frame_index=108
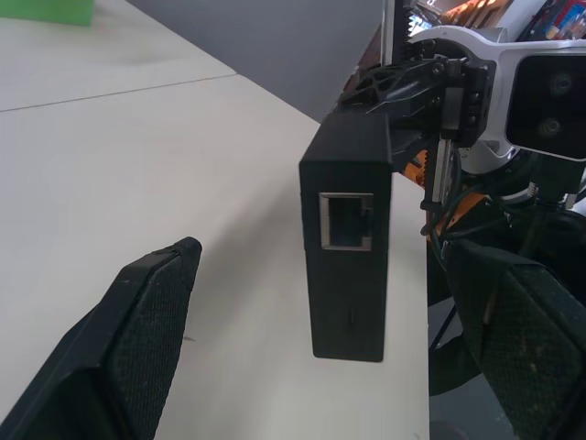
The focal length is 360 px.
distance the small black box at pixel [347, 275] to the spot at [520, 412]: 1.7 in
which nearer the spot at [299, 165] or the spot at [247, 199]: The spot at [299, 165]
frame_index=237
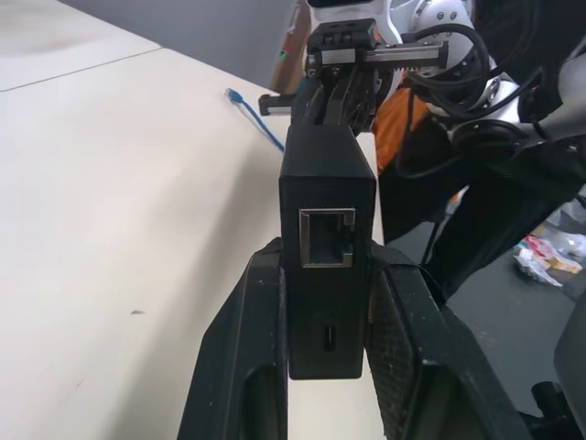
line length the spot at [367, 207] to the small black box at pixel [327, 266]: 0.6 in
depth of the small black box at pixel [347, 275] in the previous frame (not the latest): 3.3 in
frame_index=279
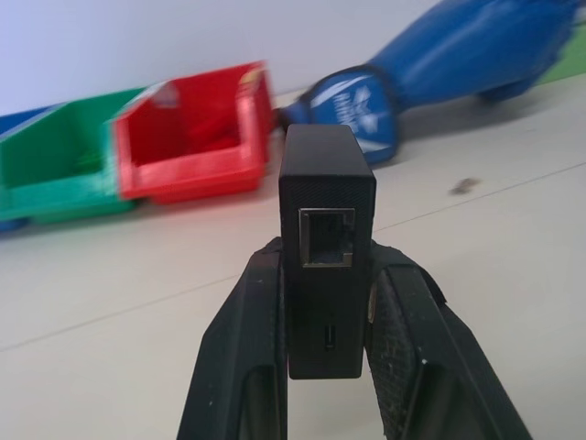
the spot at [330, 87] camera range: 12.4 in
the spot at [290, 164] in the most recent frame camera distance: 3.0 in
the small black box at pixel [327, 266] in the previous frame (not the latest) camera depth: 3.1 in
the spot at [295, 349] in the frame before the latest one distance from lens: 3.4 in
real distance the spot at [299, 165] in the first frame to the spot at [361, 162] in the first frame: 0.5 in
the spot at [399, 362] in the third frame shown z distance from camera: 2.5 in
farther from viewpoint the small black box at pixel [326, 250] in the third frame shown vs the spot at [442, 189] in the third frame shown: The spot at [442, 189] in the third frame shown
